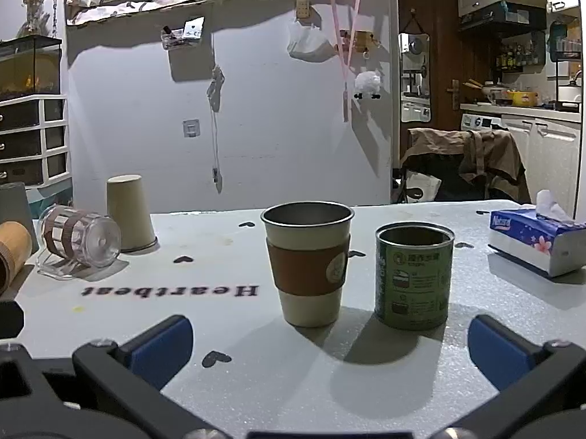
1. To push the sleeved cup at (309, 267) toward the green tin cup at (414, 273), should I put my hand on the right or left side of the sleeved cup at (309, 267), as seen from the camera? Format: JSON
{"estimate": "left"}
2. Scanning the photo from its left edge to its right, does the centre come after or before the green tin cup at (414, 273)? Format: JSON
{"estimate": "before"}
